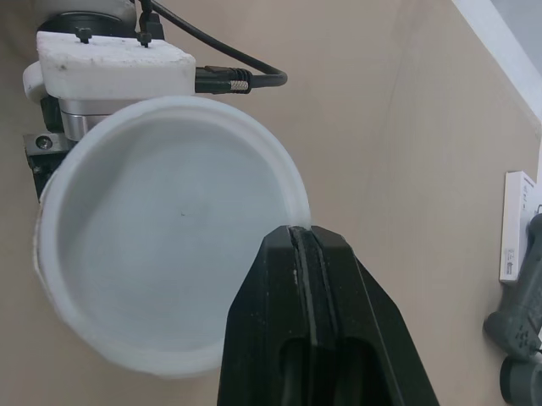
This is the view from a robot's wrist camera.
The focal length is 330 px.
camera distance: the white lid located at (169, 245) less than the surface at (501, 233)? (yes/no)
Yes.

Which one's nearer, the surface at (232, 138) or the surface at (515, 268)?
The surface at (232, 138).

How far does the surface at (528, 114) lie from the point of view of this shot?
0.631 meters.

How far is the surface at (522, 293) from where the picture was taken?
0.461 meters.

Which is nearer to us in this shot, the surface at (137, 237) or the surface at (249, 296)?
The surface at (249, 296).

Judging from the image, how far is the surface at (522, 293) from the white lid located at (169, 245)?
0.540 meters.

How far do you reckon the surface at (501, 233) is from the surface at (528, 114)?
0.284 meters.

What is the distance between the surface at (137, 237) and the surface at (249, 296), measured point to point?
0.049 meters.

